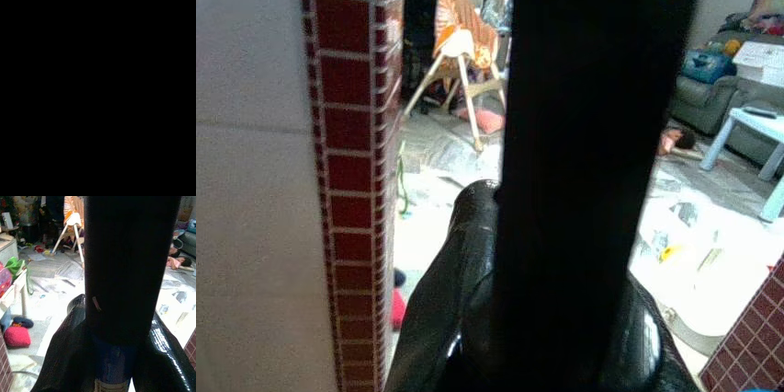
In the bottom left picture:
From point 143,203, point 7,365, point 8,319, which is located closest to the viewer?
point 143,203

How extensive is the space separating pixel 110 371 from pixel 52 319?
1.23m

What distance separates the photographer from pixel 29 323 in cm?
111.6

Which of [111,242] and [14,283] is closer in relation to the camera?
[111,242]

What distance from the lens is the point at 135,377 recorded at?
6.9cm

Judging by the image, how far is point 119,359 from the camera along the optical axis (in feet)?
0.21

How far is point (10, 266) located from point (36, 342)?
50.2 cm

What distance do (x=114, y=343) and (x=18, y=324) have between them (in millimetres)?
1166

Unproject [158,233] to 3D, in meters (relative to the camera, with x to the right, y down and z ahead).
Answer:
(0.019, -0.019, 0.053)

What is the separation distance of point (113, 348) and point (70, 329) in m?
0.02

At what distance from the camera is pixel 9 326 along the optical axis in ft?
3.58

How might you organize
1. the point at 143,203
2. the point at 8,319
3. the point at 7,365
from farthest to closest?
the point at 8,319, the point at 7,365, the point at 143,203

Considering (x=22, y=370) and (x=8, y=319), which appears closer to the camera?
(x=22, y=370)

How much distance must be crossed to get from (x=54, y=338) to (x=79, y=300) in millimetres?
28

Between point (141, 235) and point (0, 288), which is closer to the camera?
point (141, 235)

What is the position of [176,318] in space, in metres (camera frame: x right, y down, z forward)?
(0.546, 0.168, 1.175)

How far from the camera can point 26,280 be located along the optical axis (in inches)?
41.67

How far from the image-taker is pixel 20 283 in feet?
3.16

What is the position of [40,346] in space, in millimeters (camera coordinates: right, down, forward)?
(-356, 322, 1020)

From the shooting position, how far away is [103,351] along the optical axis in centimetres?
6.2

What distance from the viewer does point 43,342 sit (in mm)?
1049

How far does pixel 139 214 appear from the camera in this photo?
0.05m
